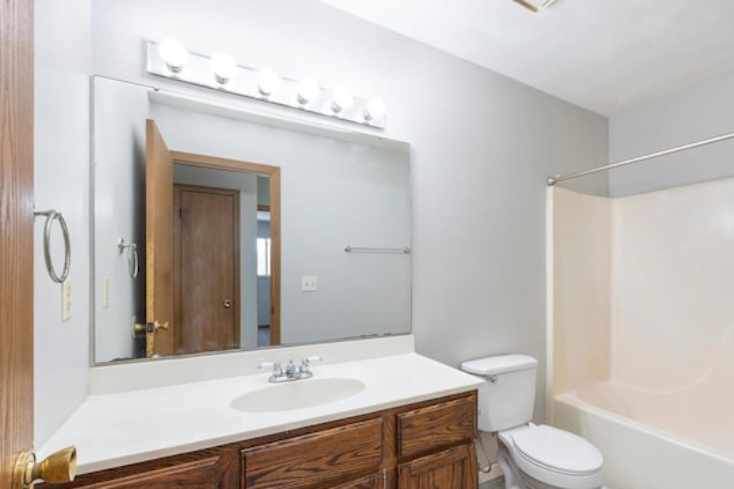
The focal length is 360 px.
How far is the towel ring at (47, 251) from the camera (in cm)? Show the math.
Opposite edges: (47, 209), (64, 282)
True span: about 17.1 cm
Span in pixels = sqrt((64 - 47)^2 + (282 - 209)^2) = 75 px
Depth = focal length * true span / span in pixels = 360 * 17.1 / 75 = 82.1 cm
